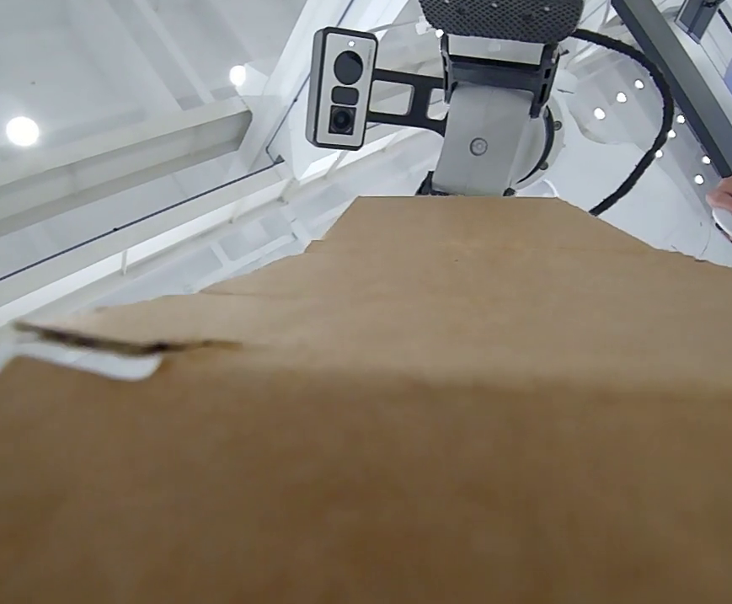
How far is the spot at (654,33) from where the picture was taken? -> ~106.1 cm.
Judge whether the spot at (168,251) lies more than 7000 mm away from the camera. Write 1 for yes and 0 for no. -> 0
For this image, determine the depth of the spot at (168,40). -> ~356.7 cm.
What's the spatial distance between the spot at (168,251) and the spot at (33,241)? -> ~100.3 cm.
